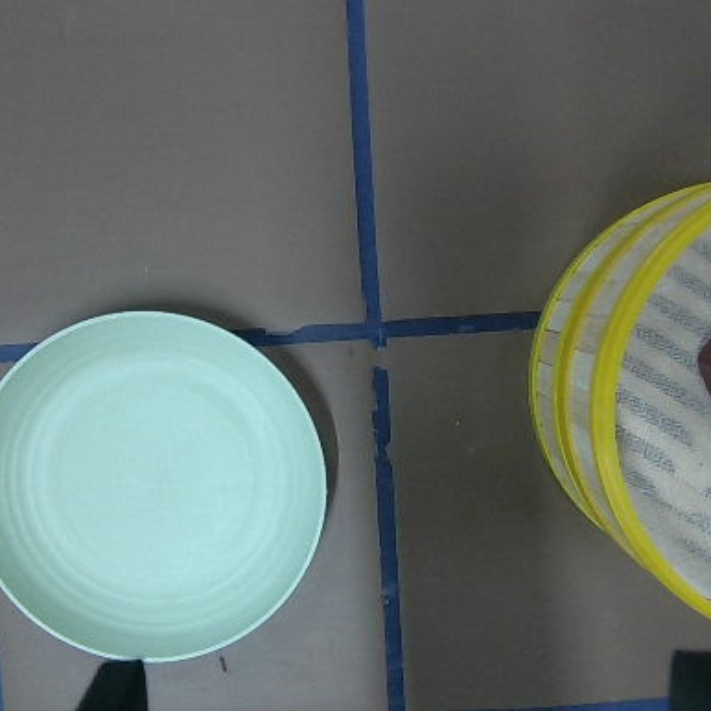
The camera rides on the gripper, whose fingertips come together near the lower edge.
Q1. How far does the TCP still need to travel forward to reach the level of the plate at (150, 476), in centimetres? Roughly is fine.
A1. 34 centimetres forward.

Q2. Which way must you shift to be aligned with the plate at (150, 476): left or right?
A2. Left, no doubt.

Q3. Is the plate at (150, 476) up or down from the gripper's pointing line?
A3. The gripper should go down.

